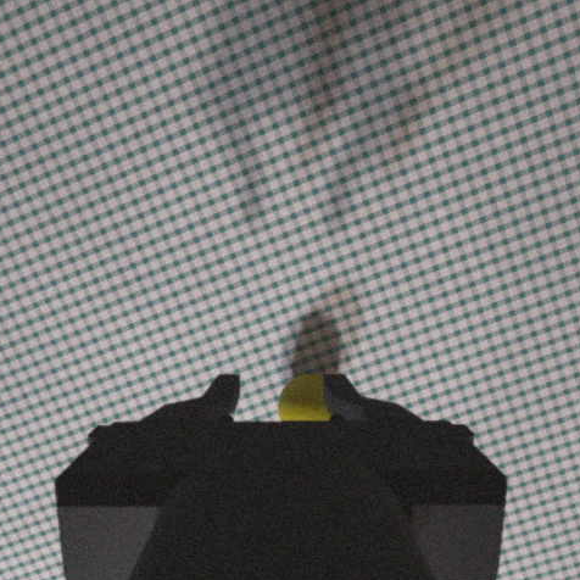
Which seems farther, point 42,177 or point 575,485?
point 575,485

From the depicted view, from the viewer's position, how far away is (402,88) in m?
0.181

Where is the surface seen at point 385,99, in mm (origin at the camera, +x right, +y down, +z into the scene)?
(59, -119, 182)

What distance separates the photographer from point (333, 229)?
0.190 m

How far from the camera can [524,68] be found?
0.592 ft

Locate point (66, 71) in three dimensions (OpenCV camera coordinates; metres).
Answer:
(-0.142, -0.138, 0.179)

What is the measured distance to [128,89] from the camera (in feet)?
0.592

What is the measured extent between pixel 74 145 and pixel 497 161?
27.1cm

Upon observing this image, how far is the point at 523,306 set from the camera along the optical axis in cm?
19.6

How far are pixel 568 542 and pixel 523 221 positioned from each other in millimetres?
236

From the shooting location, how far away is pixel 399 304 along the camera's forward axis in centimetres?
19.6

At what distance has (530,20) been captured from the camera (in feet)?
0.582

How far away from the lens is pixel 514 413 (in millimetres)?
204

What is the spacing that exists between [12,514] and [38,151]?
26.6 cm

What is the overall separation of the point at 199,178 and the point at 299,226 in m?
0.072
